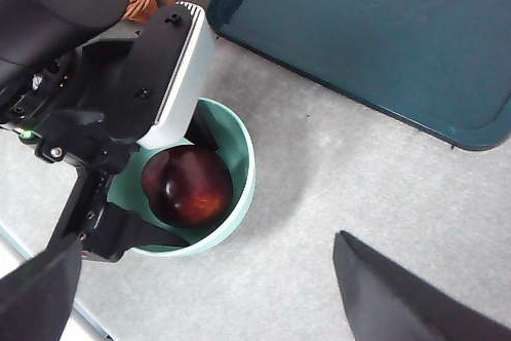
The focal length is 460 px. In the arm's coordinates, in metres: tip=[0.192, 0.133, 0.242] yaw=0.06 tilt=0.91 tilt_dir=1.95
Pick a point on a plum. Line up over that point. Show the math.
Plum: at (186, 179)
Where the gripper would land: (329, 326)
Gap right in the image: about -0.077 m
Gap up in the image: about 0.087 m
Image right, in the arm's axes = (cos(yaw), sin(yaw)) = (cos(0.06), sin(0.06)) = (0.998, 0.060)
Image up, in the arm's axes = (-sin(yaw), cos(yaw)) = (-0.060, 0.998)
Move = gap right * image right + gap up * image up = -0.077 * (0.998, 0.060) + 0.087 * (-0.060, 0.998) = (-0.082, 0.082) m
New position = tip + move = (0.192, 0.133) + (-0.082, 0.082) = (0.110, 0.215) m
Length of the move = sqrt((-0.082)^2 + 0.082^2) = 0.116 m
Lined up before the move (within 0.02 m)? 0.116 >= 0.02, so no
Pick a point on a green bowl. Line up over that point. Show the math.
Green bowl: at (230, 131)
Where the gripper would land: (329, 326)
Gap right in the image: about -0.050 m
Gap up in the image: about 0.125 m
Image right, in the arm's axes = (cos(yaw), sin(yaw)) = (cos(0.06), sin(0.06)) = (0.998, 0.060)
Image up, in the arm's axes = (-sin(yaw), cos(yaw)) = (-0.060, 0.998)
Move = gap right * image right + gap up * image up = -0.050 * (0.998, 0.060) + 0.125 * (-0.060, 0.998) = (-0.057, 0.122) m
New position = tip + move = (0.192, 0.133) + (-0.057, 0.122) = (0.135, 0.255) m
Length of the move = sqrt((-0.057)^2 + 0.122^2) = 0.135 m
Lined up before the move (within 0.02 m)? 0.135 >= 0.02, so no
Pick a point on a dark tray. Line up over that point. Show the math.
Dark tray: at (400, 13)
Where the gripper would land: (329, 326)
Gap right in the image: about 0.081 m
Gap up in the image: about 0.228 m
Image right, in the arm's axes = (cos(yaw), sin(yaw)) = (cos(0.06), sin(0.06)) = (0.998, 0.060)
Image up, in the arm's axes = (-sin(yaw), cos(yaw)) = (-0.060, 0.998)
Move = gap right * image right + gap up * image up = 0.081 * (0.998, 0.060) + 0.228 * (-0.060, 0.998) = (0.067, 0.232) m
New position = tip + move = (0.192, 0.133) + (0.067, 0.232) = (0.259, 0.365) m
Length of the move = sqrt(0.067^2 + 0.232^2) = 0.241 m
Lined up before the move (within 0.02 m)? 0.241 >= 0.02, so no
